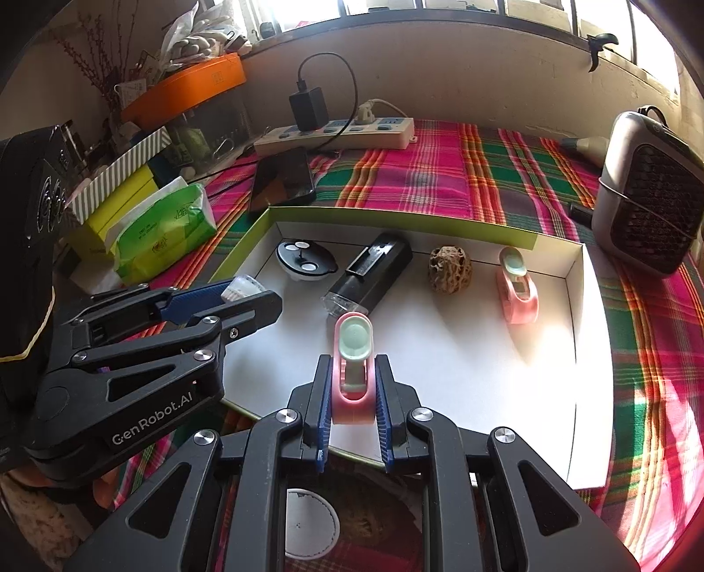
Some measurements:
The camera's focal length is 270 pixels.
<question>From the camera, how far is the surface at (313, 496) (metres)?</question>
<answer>approximately 0.086 m</answer>
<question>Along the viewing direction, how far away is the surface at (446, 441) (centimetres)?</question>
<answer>approximately 6.3 cm</answer>
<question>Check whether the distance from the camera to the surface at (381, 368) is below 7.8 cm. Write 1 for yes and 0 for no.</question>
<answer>0</answer>
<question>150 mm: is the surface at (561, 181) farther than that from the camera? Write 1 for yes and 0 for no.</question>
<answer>1</answer>
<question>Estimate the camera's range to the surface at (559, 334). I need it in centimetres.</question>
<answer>approximately 13.1 cm</answer>
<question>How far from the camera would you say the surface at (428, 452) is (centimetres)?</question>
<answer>approximately 6.3 cm</answer>
